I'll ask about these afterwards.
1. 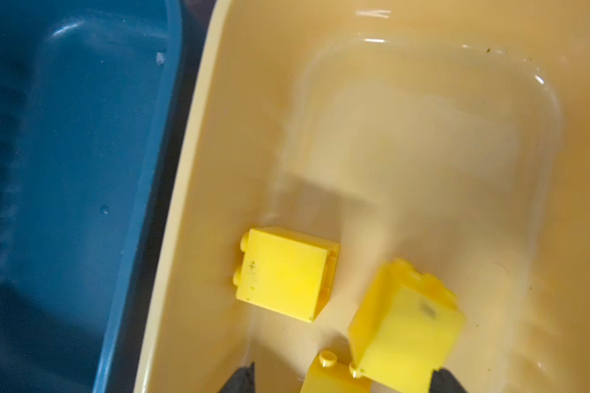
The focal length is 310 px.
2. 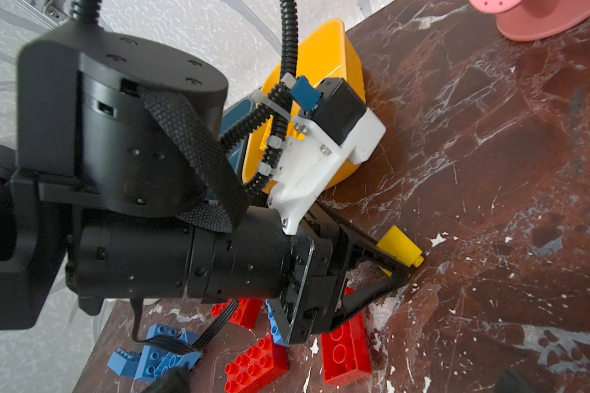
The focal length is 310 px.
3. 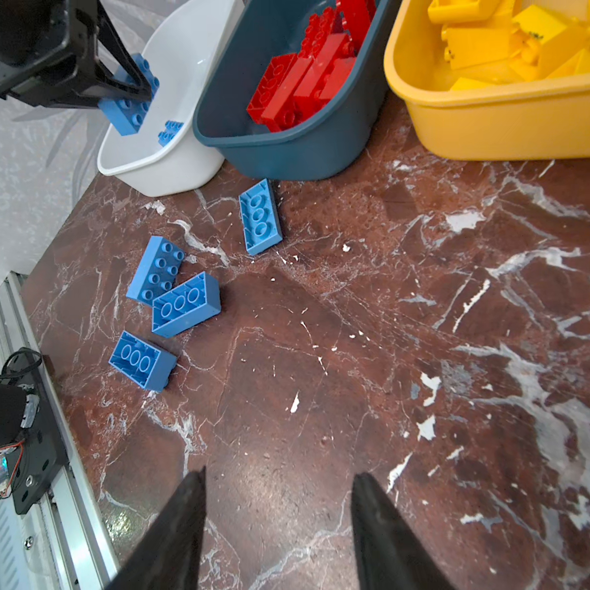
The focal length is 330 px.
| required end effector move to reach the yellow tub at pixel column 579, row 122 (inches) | right 6.0, up 3.4, forward 4.7 |
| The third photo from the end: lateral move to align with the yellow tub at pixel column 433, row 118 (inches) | right 2.0 |
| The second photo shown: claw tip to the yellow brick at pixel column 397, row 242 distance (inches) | 6.9 |
